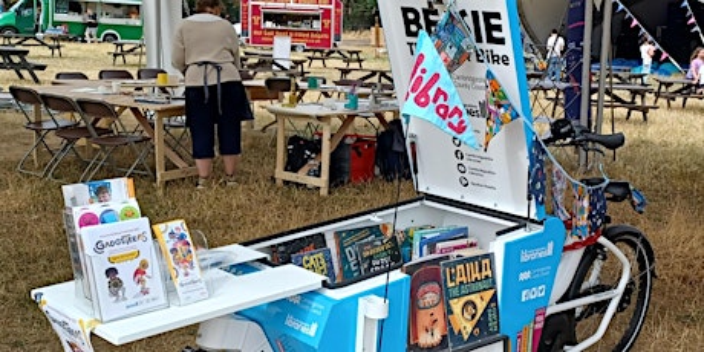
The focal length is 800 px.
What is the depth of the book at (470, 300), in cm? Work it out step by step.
Edges: (466, 256), (474, 342)
Physical size ≈ 26.5 cm
Size in pixels = √((474 - 466)² + (342 - 256)²) = 86 px
Distance = focal length × physical size / size in pixels = 800 × 26.5 / 86 = 246.5 cm
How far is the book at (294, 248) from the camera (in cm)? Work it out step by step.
Edges: (270, 256), (326, 241)
Physical size ≈ 18.8 cm
Size in pixels = √((326 - 270)² + (256 - 241)²) = 58 px
Distance = focal length × physical size / size in pixels = 800 × 18.8 / 58 = 259.3 cm
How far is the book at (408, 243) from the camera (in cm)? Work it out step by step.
Edges: (427, 225), (403, 262)
Physical size ≈ 16.5 cm
Size in pixels = √((427 - 403)² + (262 - 225)²) = 44 px
Distance = focal length × physical size / size in pixels = 800 × 16.5 / 44 = 300.0 cm
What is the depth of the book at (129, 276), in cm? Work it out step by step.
Edges: (114, 222), (132, 316)
Physical size ≈ 22.1 cm
Size in pixels = √((132 - 114)² + (316 - 222)²) = 96 px
Distance = focal length × physical size / size in pixels = 800 × 22.1 / 96 = 184.2 cm
